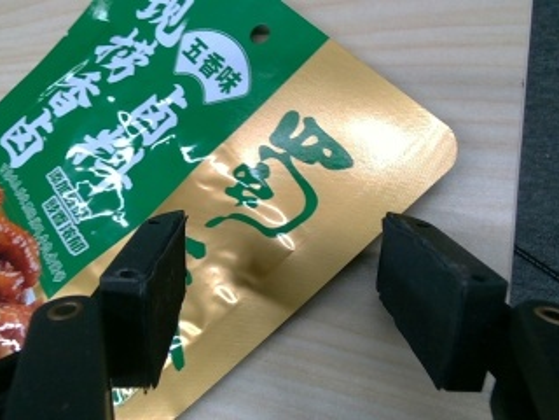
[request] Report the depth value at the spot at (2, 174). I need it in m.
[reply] 0.146
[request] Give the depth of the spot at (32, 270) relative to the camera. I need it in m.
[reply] 0.130
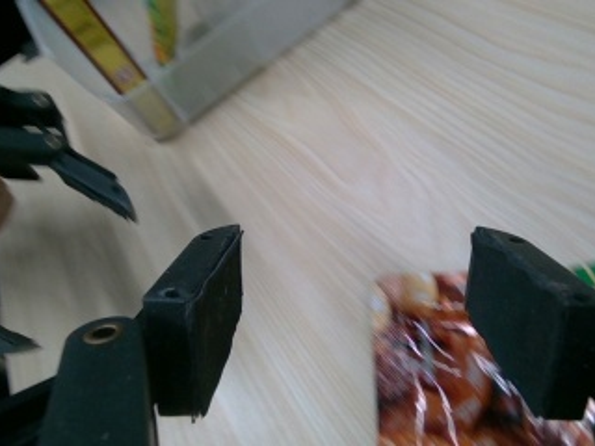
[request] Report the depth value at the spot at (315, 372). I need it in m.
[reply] 0.187
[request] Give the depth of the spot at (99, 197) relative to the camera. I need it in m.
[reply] 0.196
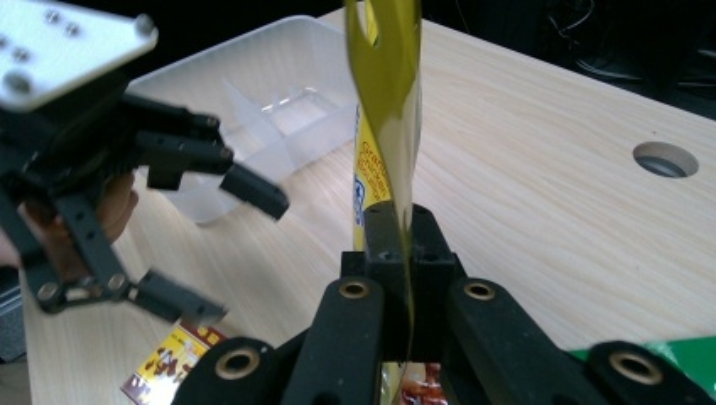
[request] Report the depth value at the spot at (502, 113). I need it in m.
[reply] 0.405
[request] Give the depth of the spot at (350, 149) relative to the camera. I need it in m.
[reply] 0.394
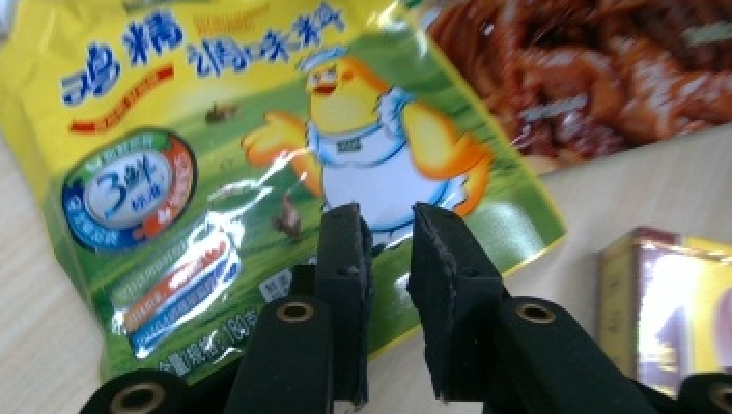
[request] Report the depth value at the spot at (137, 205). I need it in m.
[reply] 0.127
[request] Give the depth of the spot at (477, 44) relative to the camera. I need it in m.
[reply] 0.175
